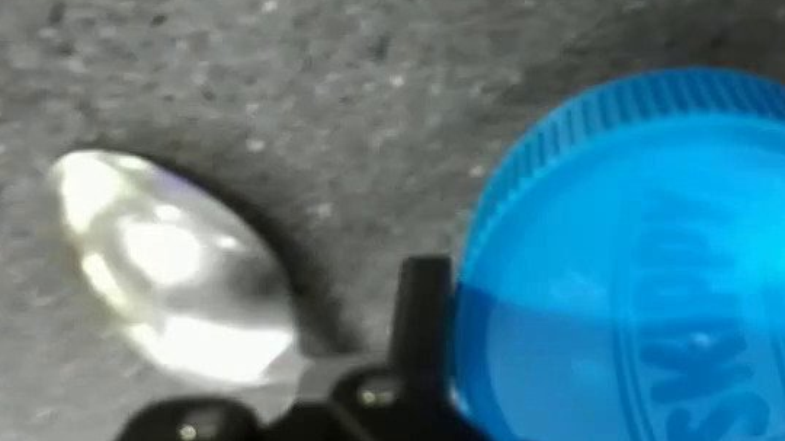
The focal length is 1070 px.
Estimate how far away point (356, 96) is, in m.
0.19
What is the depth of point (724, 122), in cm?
14.3
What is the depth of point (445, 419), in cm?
11.5
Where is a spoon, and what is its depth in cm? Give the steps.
Position in the image: (178, 264)
Opposite edges: (95, 150), (266, 387)
Size in pixels = sqrt((266 - 95)^2 + (387 - 150)^2) = 292 px
Actual size: about 5.7 cm
Distance = focal length * actual size / size in pixels = 1070 * 5.7 / 292 = 20.9 cm
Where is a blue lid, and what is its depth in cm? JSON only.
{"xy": [701, 310], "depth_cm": 15.1}
